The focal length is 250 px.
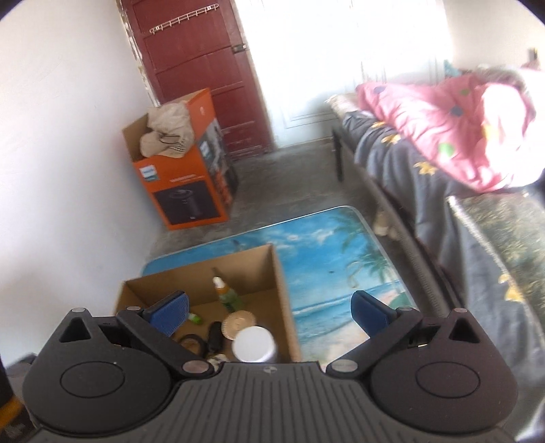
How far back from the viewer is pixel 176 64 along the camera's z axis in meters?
1.566

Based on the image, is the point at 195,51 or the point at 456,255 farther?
the point at 195,51

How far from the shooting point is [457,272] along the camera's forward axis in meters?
0.363

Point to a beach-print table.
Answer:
(334, 259)

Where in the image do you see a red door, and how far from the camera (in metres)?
[201, 68], 1.610 metres

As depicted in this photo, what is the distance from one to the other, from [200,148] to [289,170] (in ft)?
2.514

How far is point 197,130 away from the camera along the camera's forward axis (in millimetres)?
1223

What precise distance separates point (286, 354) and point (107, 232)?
44.01 inches

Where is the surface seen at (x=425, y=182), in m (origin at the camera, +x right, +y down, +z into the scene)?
(0.375, -0.122, 0.525)

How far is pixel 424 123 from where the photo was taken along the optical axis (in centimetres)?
64.6

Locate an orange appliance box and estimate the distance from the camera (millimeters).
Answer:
[186,170], 1302 millimeters

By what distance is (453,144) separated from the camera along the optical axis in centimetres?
55.9

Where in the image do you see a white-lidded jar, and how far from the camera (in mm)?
(254, 344), 299 mm

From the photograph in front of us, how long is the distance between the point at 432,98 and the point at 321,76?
1.226 meters

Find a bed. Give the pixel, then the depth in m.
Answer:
(443, 177), 0.518 m

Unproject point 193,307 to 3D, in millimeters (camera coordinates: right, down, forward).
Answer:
(-159, 156, 504)

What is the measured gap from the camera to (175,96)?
1.736m

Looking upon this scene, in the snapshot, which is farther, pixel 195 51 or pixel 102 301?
pixel 195 51

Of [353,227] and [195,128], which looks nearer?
[353,227]

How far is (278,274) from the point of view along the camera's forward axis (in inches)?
14.70

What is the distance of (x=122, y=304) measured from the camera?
1.366 ft

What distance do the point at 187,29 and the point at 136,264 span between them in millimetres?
1717
